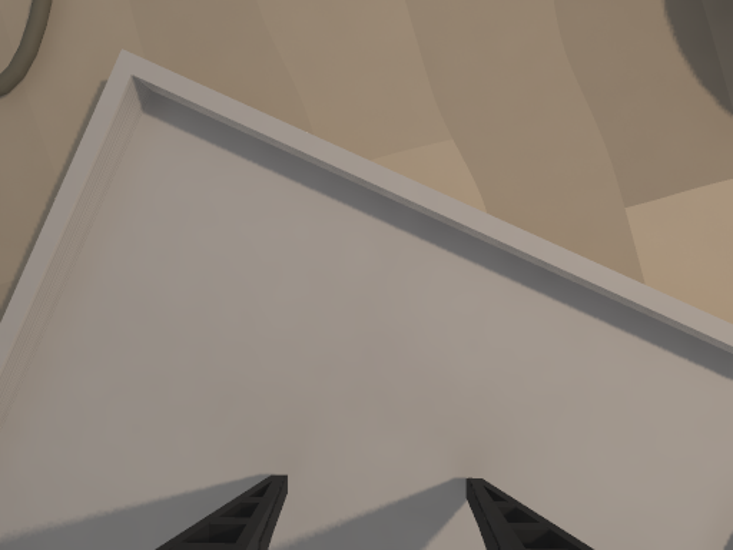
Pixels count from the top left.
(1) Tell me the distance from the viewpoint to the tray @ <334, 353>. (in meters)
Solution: I'd estimate 0.151m.
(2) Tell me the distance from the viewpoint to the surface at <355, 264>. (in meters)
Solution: I'd estimate 0.151m.
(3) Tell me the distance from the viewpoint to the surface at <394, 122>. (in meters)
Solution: I'd estimate 0.153m.
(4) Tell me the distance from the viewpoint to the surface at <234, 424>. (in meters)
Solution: I'd estimate 0.152m.
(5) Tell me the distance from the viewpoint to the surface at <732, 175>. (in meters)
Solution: I'd estimate 0.149m.
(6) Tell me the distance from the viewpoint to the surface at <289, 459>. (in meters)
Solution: I'd estimate 0.152m.
